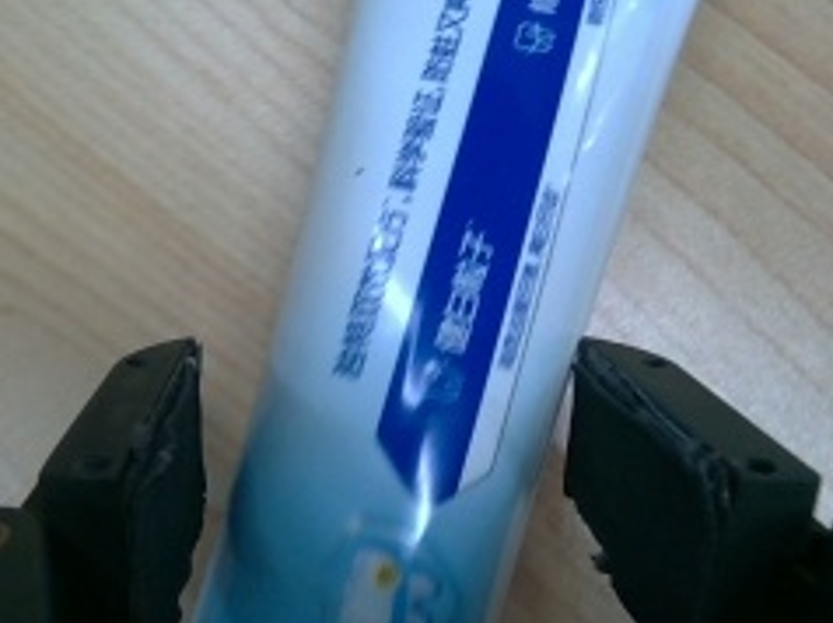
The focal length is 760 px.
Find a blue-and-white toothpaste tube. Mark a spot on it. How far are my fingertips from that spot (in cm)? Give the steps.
Where the fingertips would meet: at (380, 397), depth ≈ 11.2 cm
Blue-and-white toothpaste tube: at (519, 29), depth ≈ 9.6 cm
Forward = object depth - fingertip depth = 9.6 - 11.2 = -1.6 cm
Right of the fingertips ≈ 1.6 cm
Down from the fingertips ≈ -4.7 cm
Total distance = √(forward² + right² + down²) = √((-1.6)² + 1.6² + (-4.7)²) = 5.2 cm
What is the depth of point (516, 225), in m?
0.09
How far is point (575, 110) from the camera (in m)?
0.10
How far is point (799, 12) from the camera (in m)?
0.12
